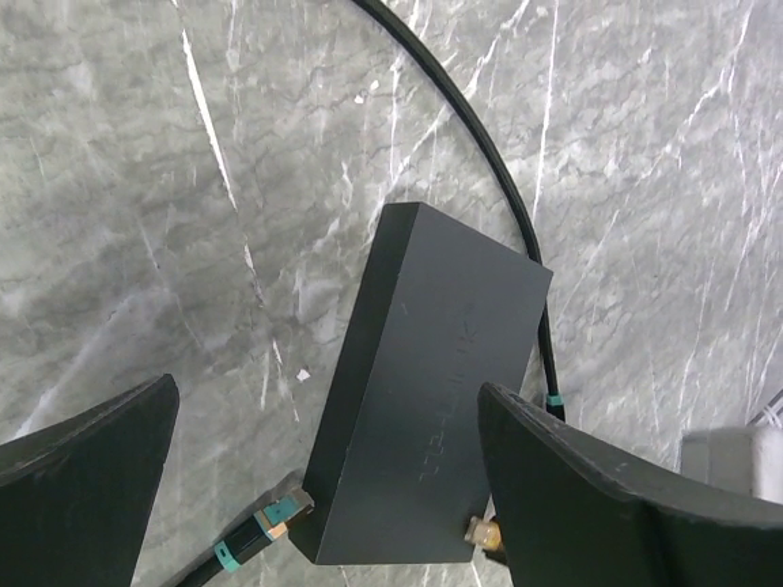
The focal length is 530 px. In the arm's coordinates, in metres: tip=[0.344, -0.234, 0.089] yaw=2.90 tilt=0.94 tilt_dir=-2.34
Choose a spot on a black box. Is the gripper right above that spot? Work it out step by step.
Black box: at (446, 315)
Where the gripper would land: (225, 355)
Error right in the picture ≈ 0.094 m
Error up in the picture ≈ 0.014 m
Picture right, in the arm's axes = (cos(yaw), sin(yaw)) = (cos(2.90), sin(2.90)) = (-0.971, 0.239)
Picture up, in the arm's axes = (-sin(yaw), cos(yaw)) = (-0.239, -0.971)
Move = error right × picture right + error up × picture up = 0.094 × (-0.971, 0.239) + 0.014 × (-0.239, -0.971) = (-0.095, 0.009) m
Target = tip + move = (0.344, -0.234) + (-0.095, 0.009) = (0.249, -0.225) m
Length of the move = √((-0.095)² + 0.009²) = 0.095 m
Lined up (within 0.02 m)? 0.095 ≥ 0.02, so no
